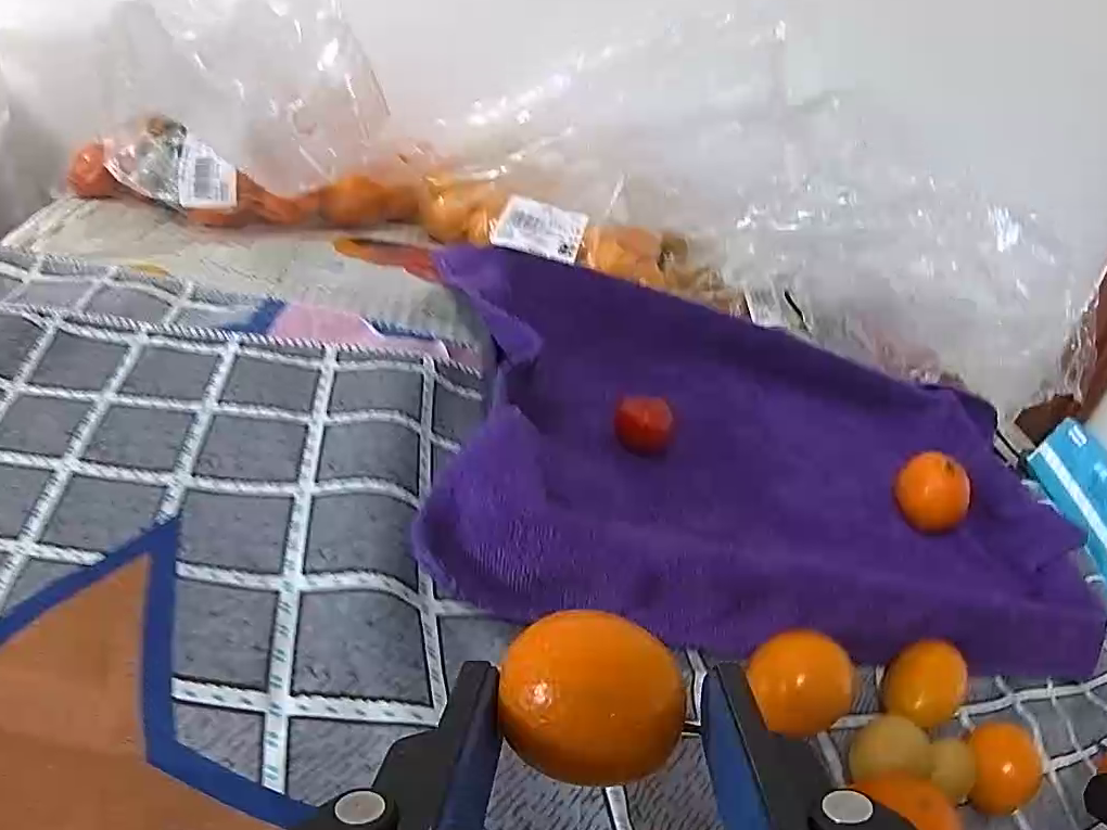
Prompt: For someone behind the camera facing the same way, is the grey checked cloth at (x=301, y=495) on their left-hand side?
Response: yes

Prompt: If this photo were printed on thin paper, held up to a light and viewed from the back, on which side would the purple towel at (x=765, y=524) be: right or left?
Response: left

